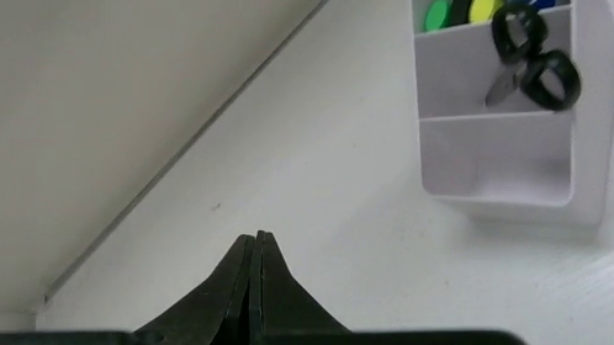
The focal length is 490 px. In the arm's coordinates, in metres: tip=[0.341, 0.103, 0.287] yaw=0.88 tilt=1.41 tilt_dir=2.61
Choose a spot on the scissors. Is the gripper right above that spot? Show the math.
Scissors: pixel (525, 60)
Going straight down, the gripper lands at: (554, 334)
Gap right in the image: about 0.054 m (measured in the arm's xy plane; from this camera angle, the point appears left of the landing spot)
Gap up in the image: about 0.124 m
Image right, in the arm's axes = (cos(yaw), sin(yaw)) = (cos(0.88), sin(0.88)) = (0.637, 0.771)
Image up, in the arm's axes = (-sin(yaw), cos(yaw)) = (-0.771, 0.637)
Move = gap right * image right + gap up * image up = 0.054 * (0.637, 0.771) + 0.124 * (-0.771, 0.637) = (-0.061, 0.121) m
New position = tip + move = (0.341, 0.103) + (-0.061, 0.121) = (0.280, 0.224) m
Distance to move = sqrt((-0.061)^2 + 0.121^2) = 0.136 m
Lined up (within 0.02 m)? 0.136 >= 0.02, so no
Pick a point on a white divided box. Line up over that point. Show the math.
White divided box: pixel (514, 159)
Going straight down, the gripper lands at: (554, 334)
Gap right in the image: about 0.010 m (measured in the arm's xy plane; from this camera angle, the point appears left of the landing spot)
Gap up in the image: about 0.116 m
Image right, in the arm's axes = (cos(yaw), sin(yaw)) = (cos(0.88), sin(0.88)) = (0.637, 0.771)
Image up, in the arm's axes = (-sin(yaw), cos(yaw)) = (-0.771, 0.637)
Move = gap right * image right + gap up * image up = 0.010 * (0.637, 0.771) + 0.116 * (-0.771, 0.637) = (-0.083, 0.082) m
New position = tip + move = (0.341, 0.103) + (-0.083, 0.082) = (0.258, 0.185) m
Distance to move = sqrt((-0.083)^2 + 0.082^2) = 0.117 m
Already lined up (within 0.02 m)? 0.117 >= 0.02, so no
